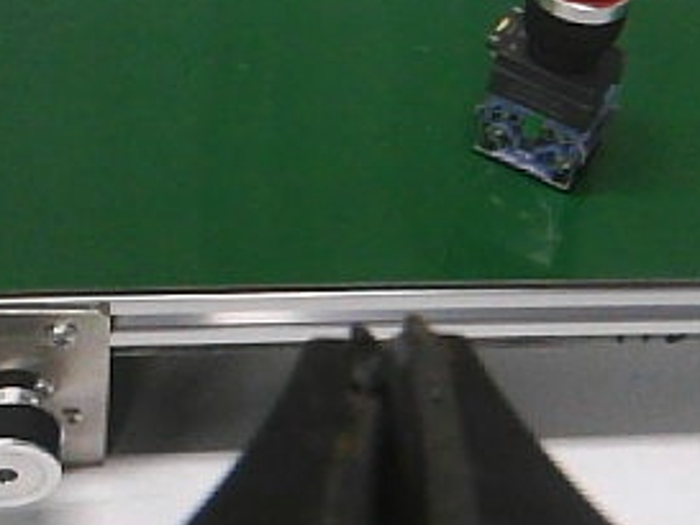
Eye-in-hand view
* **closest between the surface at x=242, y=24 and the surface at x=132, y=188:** The surface at x=132, y=188.
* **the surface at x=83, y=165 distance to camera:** 36.7 cm.
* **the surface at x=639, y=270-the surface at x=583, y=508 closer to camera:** The surface at x=583, y=508.
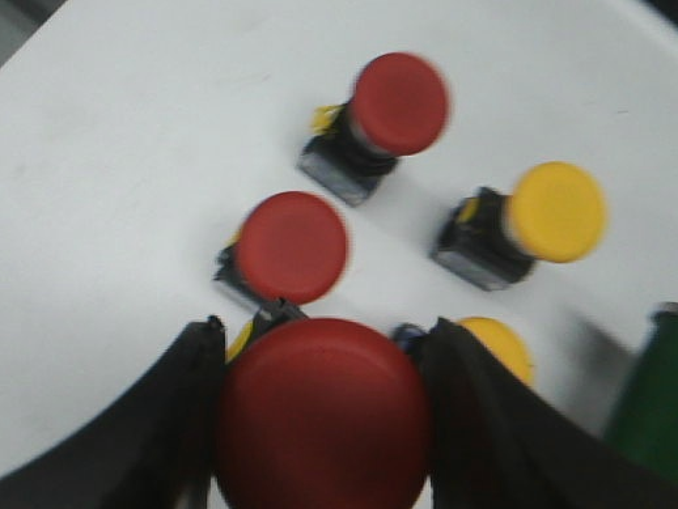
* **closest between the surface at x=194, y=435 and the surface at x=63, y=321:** The surface at x=194, y=435.
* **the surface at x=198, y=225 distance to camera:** 27.6 cm.
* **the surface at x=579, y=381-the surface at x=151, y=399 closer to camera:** The surface at x=151, y=399.
